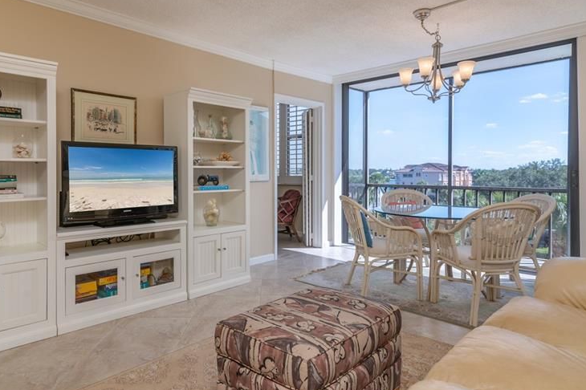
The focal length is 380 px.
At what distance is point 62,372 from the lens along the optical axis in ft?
7.36

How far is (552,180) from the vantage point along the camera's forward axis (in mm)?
4475

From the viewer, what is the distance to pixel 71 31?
3.05 metres

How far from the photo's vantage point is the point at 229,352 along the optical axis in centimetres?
174

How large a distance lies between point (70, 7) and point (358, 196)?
4476mm

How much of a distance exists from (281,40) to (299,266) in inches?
105

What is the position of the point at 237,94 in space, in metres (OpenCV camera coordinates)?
(-0.68, -1.22, 4.49)

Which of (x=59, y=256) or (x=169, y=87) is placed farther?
(x=169, y=87)

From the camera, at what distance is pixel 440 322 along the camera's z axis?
313 cm

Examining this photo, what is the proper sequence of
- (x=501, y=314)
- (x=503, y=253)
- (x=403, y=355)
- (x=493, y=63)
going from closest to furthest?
(x=501, y=314) < (x=403, y=355) < (x=503, y=253) < (x=493, y=63)

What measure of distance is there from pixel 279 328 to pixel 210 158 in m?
2.83

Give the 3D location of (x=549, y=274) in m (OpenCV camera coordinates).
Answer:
(1.29, 0.39, 2.01)

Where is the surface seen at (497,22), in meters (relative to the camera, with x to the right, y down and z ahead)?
(1.96, -1.67, 3.69)

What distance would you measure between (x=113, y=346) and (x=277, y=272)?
7.15 ft

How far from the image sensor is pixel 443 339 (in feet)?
9.27

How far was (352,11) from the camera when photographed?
335 cm

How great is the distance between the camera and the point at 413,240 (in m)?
3.51

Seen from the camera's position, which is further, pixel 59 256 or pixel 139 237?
pixel 139 237

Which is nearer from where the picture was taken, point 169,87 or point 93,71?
point 93,71

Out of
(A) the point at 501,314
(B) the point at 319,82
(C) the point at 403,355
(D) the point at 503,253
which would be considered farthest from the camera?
(B) the point at 319,82

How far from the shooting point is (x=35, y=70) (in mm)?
2550

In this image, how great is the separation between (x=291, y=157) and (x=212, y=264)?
365 centimetres

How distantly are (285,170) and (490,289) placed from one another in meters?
4.20
